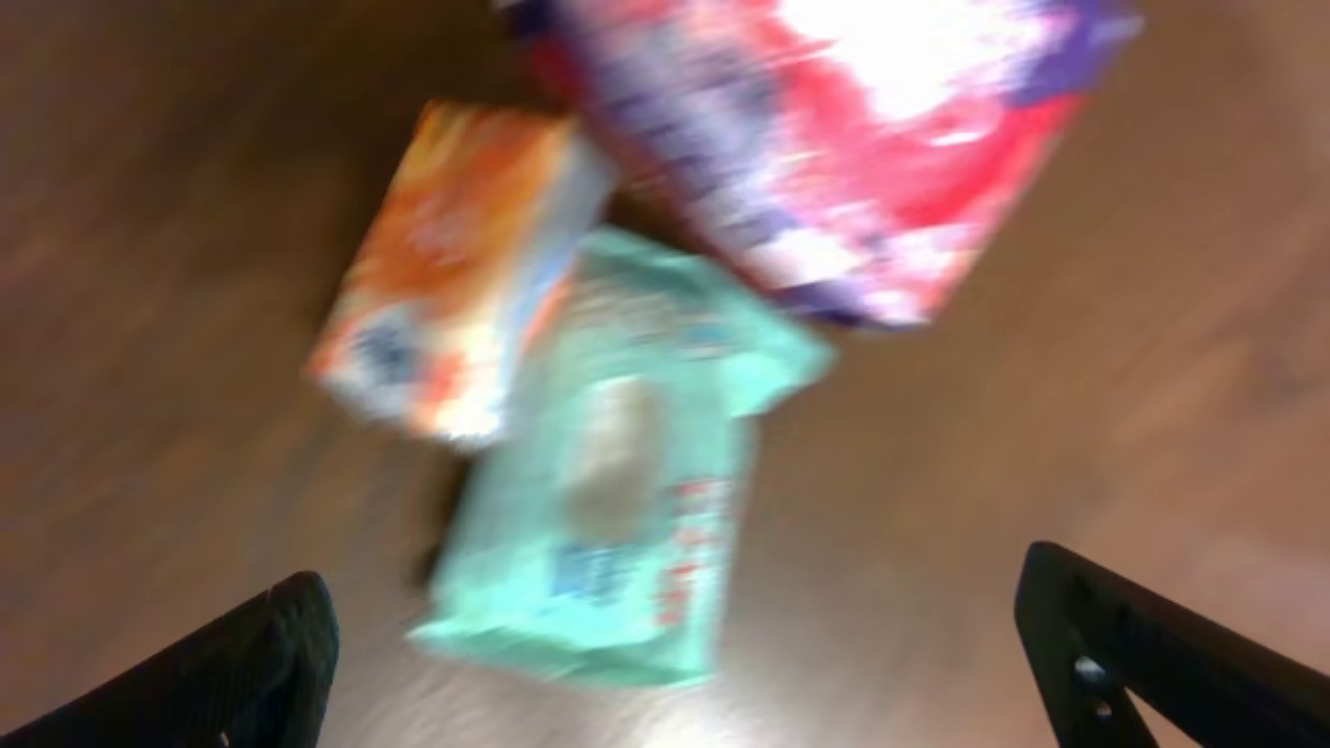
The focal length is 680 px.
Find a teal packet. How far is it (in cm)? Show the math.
Location: (584, 570)
Opposite edges: (551, 677), (709, 262)
Span in pixels = sqrt((709 - 551)^2 + (677 - 262)^2) = 444 px
Physical span ≈ 11.9 cm
Depth = focal length * physical span / span in pixels = 680 * 11.9 / 444 = 18.2 cm
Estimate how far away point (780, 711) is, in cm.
23.2
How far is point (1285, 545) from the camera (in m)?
0.305
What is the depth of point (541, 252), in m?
0.172
